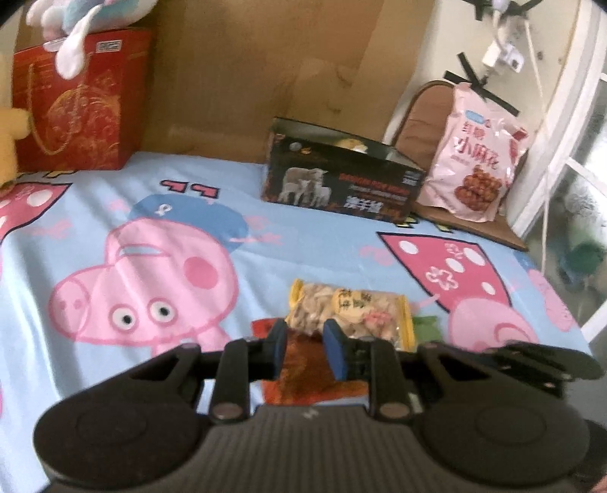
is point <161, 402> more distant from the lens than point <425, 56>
No
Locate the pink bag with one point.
<470, 159>
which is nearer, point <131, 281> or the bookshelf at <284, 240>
No bookshelf in view
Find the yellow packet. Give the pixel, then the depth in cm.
<349, 316>, 18.2 cm
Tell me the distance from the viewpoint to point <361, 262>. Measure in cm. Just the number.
28.4
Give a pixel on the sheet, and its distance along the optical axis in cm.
<190, 197>, 29.3 cm
